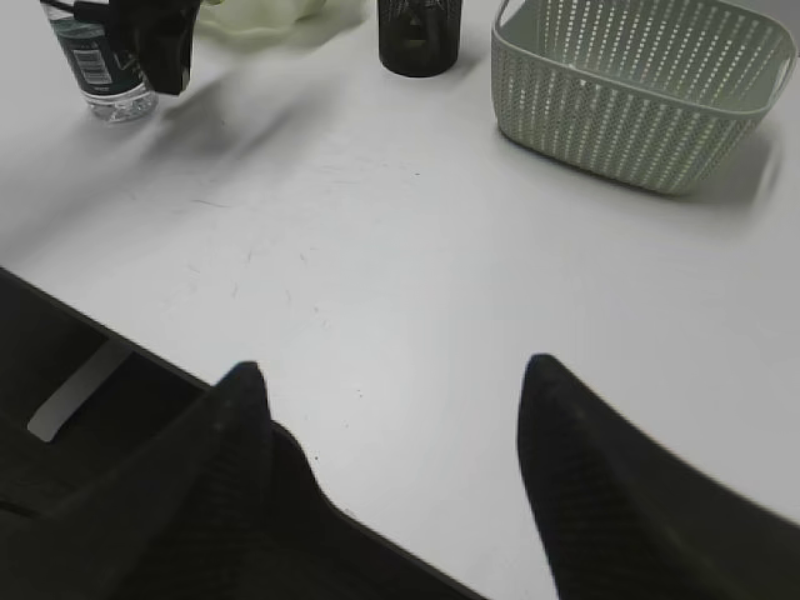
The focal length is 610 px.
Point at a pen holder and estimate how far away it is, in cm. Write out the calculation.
Position in the image: (419, 30)
Edge pixels: (379, 38), (459, 38)
Size in pixels = 459 − 379 = 80 px
Actual size ≈ 7.4 cm
Depth = focal length × actual size / size in pixels = 610 × 7.4 / 80 = 56.4 cm
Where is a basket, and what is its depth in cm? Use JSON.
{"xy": [638, 94], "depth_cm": 41.1}
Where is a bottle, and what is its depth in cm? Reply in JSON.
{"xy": [101, 64], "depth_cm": 48.5}
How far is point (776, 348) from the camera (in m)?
0.39
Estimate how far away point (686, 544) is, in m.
0.06
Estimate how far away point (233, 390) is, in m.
0.10
